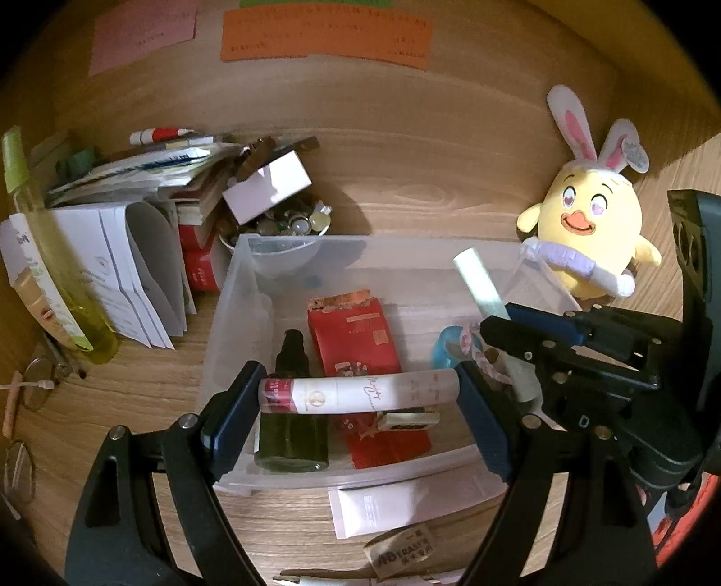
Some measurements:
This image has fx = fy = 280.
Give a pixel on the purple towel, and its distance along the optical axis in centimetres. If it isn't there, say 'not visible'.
not visible
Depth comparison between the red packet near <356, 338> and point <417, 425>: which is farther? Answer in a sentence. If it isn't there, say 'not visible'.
I think the red packet near <356, 338>.
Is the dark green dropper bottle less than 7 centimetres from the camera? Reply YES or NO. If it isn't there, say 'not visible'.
NO
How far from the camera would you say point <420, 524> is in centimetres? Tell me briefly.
Approximately 11.9 centimetres.
